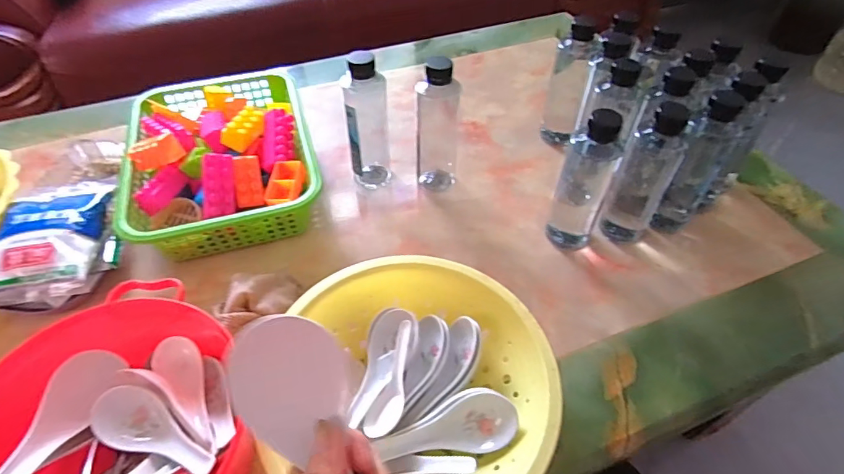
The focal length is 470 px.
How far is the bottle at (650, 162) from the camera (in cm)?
52.9
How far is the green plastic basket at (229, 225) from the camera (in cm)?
61.6
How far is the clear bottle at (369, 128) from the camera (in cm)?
59.5
